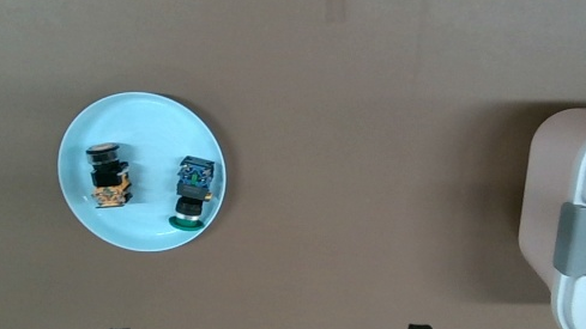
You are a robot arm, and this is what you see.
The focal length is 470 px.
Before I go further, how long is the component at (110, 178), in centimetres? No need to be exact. ~7 centimetres
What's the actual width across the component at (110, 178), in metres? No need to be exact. ~0.04 metres
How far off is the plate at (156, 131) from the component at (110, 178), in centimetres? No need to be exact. ~7 centimetres
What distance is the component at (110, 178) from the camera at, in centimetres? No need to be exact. ~50 centimetres
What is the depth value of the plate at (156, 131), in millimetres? ~517 millimetres
